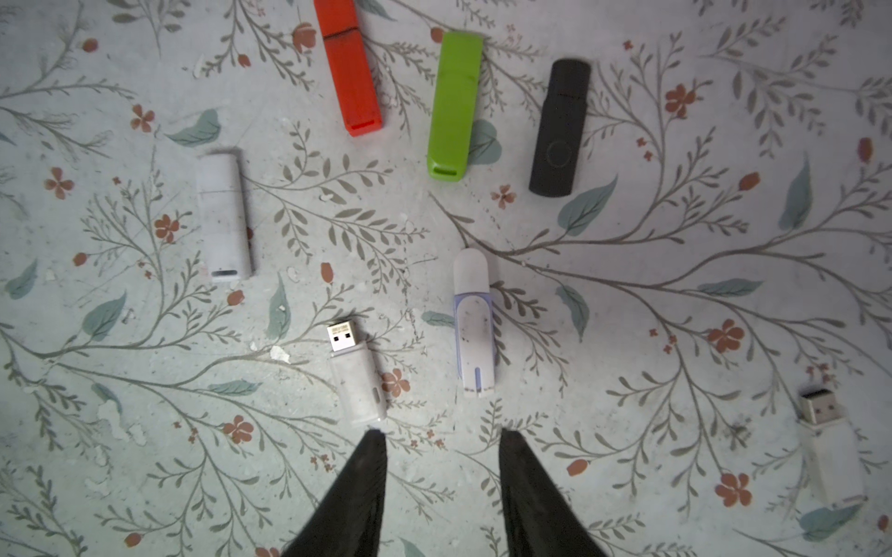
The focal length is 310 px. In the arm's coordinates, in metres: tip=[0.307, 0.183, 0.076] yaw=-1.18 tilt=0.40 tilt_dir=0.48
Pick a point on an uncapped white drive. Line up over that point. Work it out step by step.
Uncapped white drive: pixel (354, 372)
Where the gripper would land: (449, 369)
Error right in the image ≈ -0.047 m
Error up in the image ≈ 0.001 m
Image right, in the arm's axes = (cos(yaw), sin(yaw)) = (cos(-1.18), sin(-1.18)) = (0.381, -0.925)
Image up, in the arm's axes = (-sin(yaw), cos(yaw)) = (0.925, 0.381)
Move = error right × image right + error up × image up = -0.047 × (0.381, -0.925) + 0.001 × (0.925, 0.381) = (-0.017, 0.044) m
New position = tip + move = (0.307, 0.183) + (-0.017, 0.044) = (0.290, 0.227) m
Distance to move = √((-0.017)² + 0.044²) = 0.047 m
Lined up to begin with (within 0.02 m)? 0.047 ≥ 0.02, so no
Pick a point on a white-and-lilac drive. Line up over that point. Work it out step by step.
White-and-lilac drive: pixel (475, 323)
Where the gripper would land: (449, 369)
Error right in the image ≈ 0.011 m
Error up in the image ≈ 0.025 m
Image right, in the arm's axes = (cos(yaw), sin(yaw)) = (cos(-1.18), sin(-1.18)) = (0.381, -0.925)
Image up, in the arm's axes = (-sin(yaw), cos(yaw)) = (0.925, 0.381)
Move = error right × image right + error up × image up = 0.011 × (0.381, -0.925) + 0.025 × (0.925, 0.381) = (0.027, -0.001) m
New position = tip + move = (0.307, 0.183) + (0.027, -0.001) = (0.334, 0.182) m
Distance to move = √(0.027² + (-0.001)²) = 0.027 m
Lined up to begin with (within 0.02 m)? 0.027 ≥ 0.02, so no
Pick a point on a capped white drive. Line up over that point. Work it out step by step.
Capped white drive: pixel (224, 216)
Where the gripper would land: (449, 369)
Error right in the image ≈ -0.111 m
Error up in the image ≈ 0.072 m
Image right, in the arm's axes = (cos(yaw), sin(yaw)) = (cos(-1.18), sin(-1.18)) = (0.381, -0.925)
Image up, in the arm's axes = (-sin(yaw), cos(yaw)) = (0.925, 0.381)
Move = error right × image right + error up × image up = -0.111 × (0.381, -0.925) + 0.072 × (0.925, 0.381) = (0.024, 0.130) m
New position = tip + move = (0.307, 0.183) + (0.024, 0.130) = (0.331, 0.313) m
Distance to move = √(0.024² + 0.130²) = 0.132 m
Lined up to begin with (within 0.02 m)? 0.132 ≥ 0.02, so no
